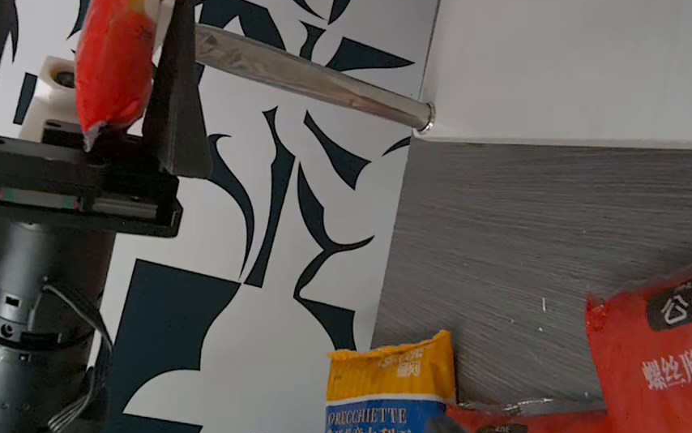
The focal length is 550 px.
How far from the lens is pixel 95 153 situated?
0.218m

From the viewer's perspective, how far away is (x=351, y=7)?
0.724 metres

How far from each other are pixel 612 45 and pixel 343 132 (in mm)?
405

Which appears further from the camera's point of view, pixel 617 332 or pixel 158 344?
pixel 158 344

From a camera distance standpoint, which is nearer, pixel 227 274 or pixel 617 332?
pixel 617 332

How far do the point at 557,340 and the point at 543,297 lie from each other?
0.032 m

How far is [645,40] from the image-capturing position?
352mm

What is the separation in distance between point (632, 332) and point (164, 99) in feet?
0.959

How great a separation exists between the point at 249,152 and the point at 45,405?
0.469 meters

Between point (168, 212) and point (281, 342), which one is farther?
point (281, 342)

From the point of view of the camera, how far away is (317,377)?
2.454 feet

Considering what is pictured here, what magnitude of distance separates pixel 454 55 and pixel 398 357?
0.283m

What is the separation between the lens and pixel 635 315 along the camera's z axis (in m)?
0.358

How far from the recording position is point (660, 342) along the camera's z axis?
33.9cm

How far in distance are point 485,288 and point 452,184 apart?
11.6 cm

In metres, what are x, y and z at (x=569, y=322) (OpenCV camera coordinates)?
(0.160, 0.069, 0.453)

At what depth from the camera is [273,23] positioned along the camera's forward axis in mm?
680

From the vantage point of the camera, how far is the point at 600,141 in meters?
0.373

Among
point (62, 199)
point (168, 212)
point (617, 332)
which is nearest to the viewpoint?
point (62, 199)

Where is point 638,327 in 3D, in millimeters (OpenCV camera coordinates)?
(161, 55, 354)

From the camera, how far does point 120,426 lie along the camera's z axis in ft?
2.116

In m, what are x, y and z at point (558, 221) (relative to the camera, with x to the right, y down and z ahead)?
(0.164, -0.001, 0.474)

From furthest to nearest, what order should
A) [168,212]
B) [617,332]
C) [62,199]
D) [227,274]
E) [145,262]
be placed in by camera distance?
[227,274] > [145,262] > [617,332] > [168,212] > [62,199]
